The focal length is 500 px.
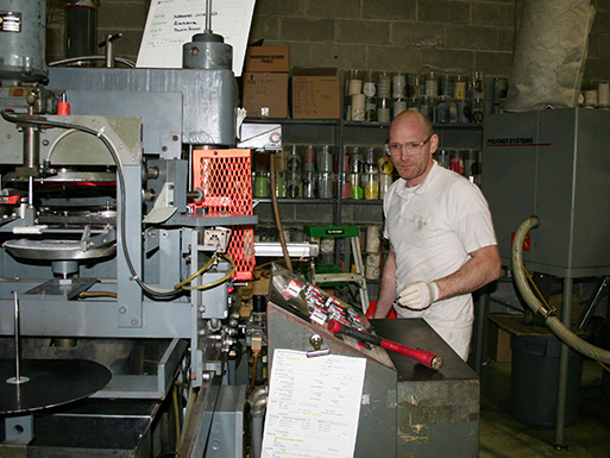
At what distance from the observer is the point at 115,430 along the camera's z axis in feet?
3.71

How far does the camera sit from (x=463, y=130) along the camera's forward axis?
14.2 ft

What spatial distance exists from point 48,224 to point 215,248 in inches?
18.6

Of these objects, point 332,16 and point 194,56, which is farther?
point 332,16

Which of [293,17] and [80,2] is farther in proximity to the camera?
[293,17]

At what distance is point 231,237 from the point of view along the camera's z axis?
4.52ft

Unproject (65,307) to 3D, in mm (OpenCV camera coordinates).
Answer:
(-499, 164, 1071)

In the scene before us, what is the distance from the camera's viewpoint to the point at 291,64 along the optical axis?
415cm

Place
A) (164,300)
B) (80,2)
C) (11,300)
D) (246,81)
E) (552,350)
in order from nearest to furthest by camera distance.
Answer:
(11,300) < (164,300) < (80,2) < (552,350) < (246,81)

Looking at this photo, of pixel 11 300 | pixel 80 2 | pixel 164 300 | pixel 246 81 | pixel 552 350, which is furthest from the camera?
pixel 246 81

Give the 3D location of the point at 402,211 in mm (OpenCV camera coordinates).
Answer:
(372, -68, 1905)

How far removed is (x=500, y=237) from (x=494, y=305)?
1688mm

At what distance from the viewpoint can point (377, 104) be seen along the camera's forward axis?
391cm

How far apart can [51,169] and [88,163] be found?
97 mm

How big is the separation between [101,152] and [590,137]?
2.31 metres

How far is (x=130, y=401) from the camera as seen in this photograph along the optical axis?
4.00 feet

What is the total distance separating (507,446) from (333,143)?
8.45 ft

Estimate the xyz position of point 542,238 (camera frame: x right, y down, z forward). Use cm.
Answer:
(124, 5, 259)

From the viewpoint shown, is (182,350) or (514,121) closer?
(182,350)

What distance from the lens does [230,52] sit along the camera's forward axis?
4.16 ft

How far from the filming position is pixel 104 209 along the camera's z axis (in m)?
1.44

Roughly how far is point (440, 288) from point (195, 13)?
1.08 meters

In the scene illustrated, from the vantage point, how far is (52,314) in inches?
42.4
